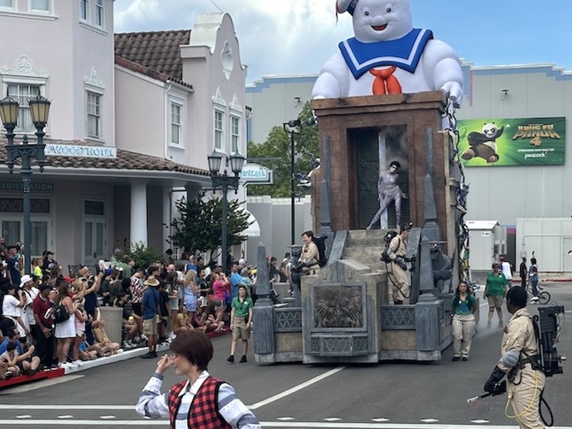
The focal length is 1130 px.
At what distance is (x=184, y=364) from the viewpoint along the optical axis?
247 inches

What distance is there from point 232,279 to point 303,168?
4370 cm

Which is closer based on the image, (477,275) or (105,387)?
(105,387)

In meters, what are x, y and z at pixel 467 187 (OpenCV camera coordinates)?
(4.77, -0.71, 30.02)

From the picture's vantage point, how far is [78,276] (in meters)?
23.3

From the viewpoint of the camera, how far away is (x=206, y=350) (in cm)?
629

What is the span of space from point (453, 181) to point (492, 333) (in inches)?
150

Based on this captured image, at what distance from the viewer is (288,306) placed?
2208 centimetres

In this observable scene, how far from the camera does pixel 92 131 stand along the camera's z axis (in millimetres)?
35900

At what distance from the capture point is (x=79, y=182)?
35948 mm

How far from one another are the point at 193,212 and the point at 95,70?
6134mm

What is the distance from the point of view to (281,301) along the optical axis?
29241 millimetres

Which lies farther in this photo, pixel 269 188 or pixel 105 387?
pixel 269 188

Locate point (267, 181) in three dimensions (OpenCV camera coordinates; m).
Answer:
(-0.70, -1.22, 41.83)

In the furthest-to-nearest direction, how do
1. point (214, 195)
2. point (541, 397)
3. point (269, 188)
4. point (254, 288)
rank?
point (269, 188), point (214, 195), point (254, 288), point (541, 397)

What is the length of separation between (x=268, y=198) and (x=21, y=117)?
86.0ft

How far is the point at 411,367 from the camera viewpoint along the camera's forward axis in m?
20.5

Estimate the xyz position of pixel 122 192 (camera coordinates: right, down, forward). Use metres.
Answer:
(-5.57, -0.75, 38.50)

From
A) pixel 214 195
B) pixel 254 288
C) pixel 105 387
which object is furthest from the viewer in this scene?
pixel 214 195

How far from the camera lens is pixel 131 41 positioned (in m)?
44.1

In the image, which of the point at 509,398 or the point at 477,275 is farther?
the point at 477,275

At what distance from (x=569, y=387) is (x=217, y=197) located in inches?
1012

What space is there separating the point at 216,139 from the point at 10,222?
1130cm
